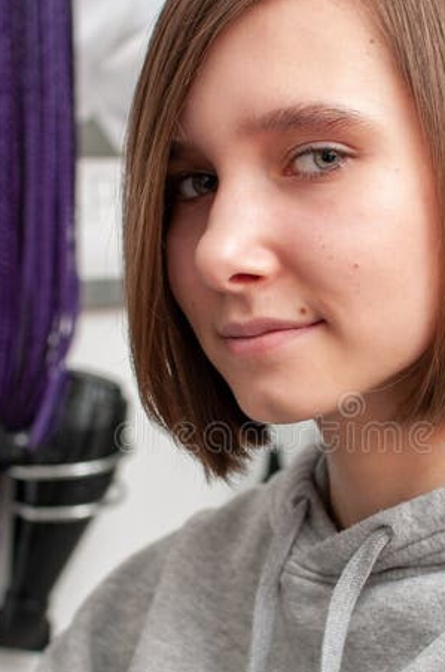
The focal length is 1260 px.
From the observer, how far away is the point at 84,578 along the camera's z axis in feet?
4.37

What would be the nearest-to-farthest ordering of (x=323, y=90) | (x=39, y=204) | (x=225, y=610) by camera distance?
(x=323, y=90)
(x=225, y=610)
(x=39, y=204)

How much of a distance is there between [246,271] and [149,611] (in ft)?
0.92

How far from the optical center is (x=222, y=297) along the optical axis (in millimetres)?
675

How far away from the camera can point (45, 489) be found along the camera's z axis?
1198 mm

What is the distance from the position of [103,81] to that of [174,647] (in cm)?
69

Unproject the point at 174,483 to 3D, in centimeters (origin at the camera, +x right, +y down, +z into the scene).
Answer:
(-5, 16, 139)

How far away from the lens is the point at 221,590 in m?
0.81

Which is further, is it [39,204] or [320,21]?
[39,204]

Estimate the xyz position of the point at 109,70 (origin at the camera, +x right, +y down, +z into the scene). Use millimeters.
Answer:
(-113, -266, 1294)

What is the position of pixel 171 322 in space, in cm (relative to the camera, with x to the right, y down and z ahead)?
(-3, -1, 75)

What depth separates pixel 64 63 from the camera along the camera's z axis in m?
1.19

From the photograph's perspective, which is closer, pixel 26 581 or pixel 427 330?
pixel 427 330

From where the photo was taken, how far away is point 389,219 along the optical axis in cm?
63

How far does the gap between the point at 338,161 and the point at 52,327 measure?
2.02 feet

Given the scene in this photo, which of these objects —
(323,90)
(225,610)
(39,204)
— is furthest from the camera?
(39,204)

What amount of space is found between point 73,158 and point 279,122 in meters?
0.60

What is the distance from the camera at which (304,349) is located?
65cm

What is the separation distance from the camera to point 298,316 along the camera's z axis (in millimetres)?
649

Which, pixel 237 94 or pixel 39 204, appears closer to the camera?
pixel 237 94

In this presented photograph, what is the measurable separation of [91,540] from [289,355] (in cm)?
73

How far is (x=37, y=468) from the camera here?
119cm

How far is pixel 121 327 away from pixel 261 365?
682 millimetres
